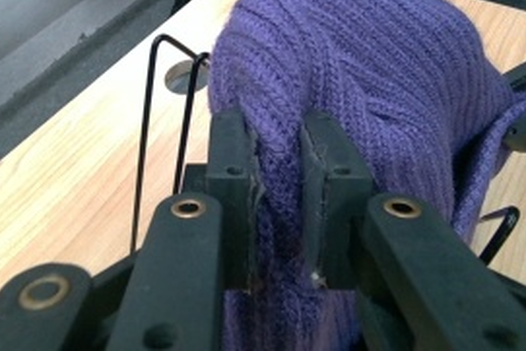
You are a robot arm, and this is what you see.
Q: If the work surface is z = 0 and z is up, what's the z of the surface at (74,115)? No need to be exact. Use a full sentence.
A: The surface at (74,115) is 0 centimeters above the work surface.
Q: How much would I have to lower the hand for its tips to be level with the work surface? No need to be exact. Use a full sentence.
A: The fingertips are 21 centimeters off the work surface.
